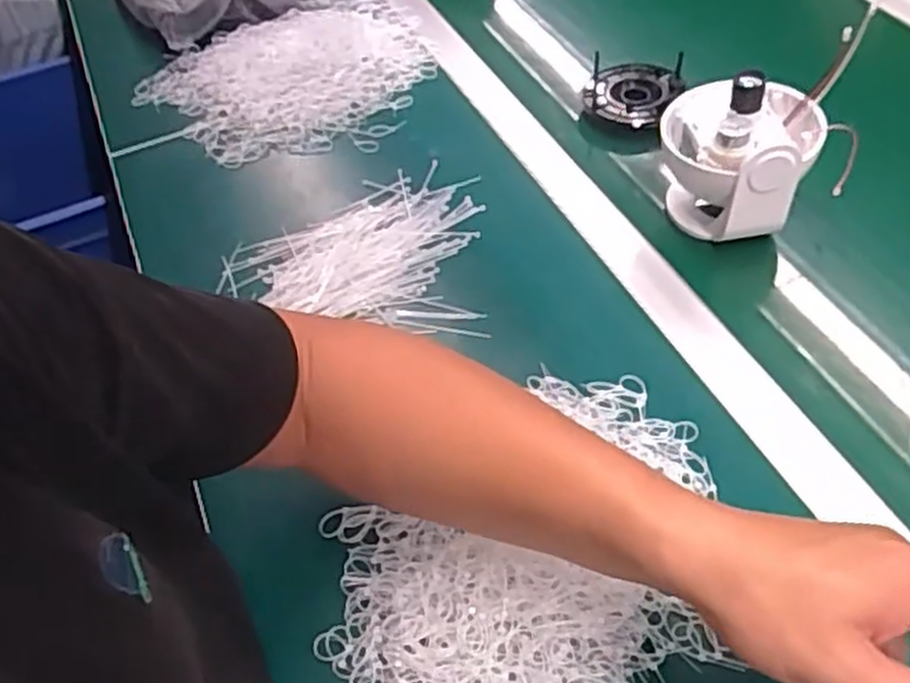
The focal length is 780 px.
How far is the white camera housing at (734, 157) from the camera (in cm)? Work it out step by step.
Endpoints: (746, 72), (746, 240)
Real span: about 13.2 cm
Span in the image = 240 - 72 = 168 px
Distance from the camera = focal length * real span / span in the image = 780 * 13.2 / 168 = 61.3 cm
